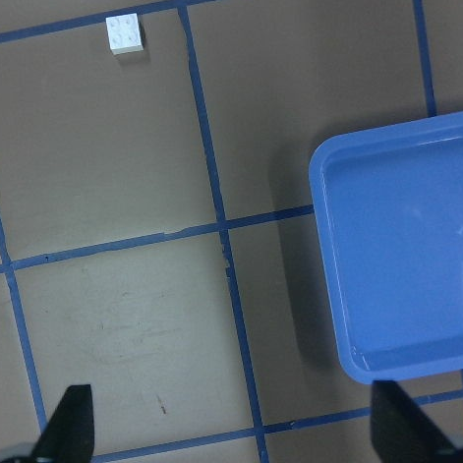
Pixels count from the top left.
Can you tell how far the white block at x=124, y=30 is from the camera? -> Roughly 45.3 cm.
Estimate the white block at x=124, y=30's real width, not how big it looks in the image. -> Somewhere near 3.1 cm.
